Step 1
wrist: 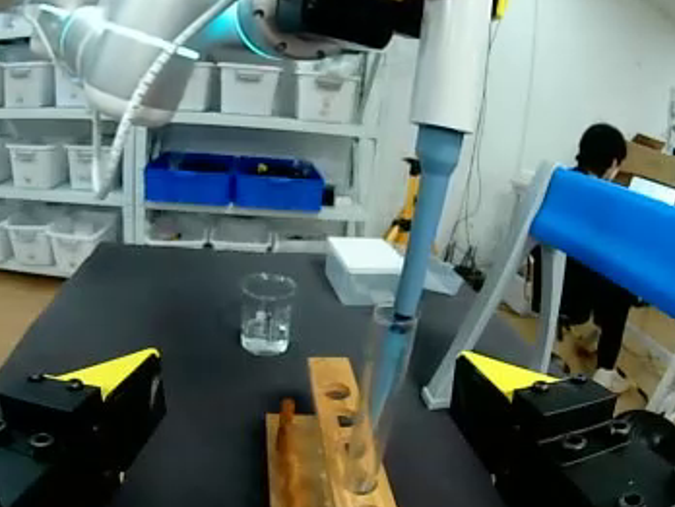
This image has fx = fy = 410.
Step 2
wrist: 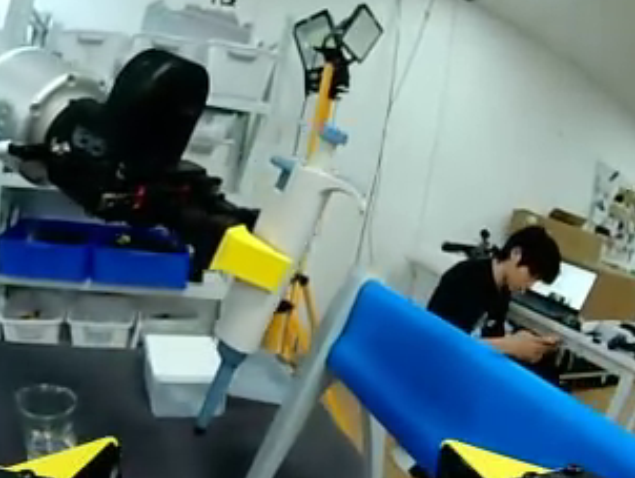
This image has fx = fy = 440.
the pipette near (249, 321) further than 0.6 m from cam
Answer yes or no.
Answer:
No.
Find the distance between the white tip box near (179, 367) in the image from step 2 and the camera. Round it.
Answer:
0.5 m.
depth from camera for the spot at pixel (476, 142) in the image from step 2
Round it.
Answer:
3.0 m.
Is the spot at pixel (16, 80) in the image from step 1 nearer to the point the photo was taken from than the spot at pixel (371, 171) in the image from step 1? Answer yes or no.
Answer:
Yes.
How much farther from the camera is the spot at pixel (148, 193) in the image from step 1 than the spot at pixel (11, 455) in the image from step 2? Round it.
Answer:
1.4 m.
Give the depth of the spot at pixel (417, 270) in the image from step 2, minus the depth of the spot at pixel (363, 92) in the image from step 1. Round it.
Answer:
0.4 m.
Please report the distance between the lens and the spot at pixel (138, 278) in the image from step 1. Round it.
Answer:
0.6 m.
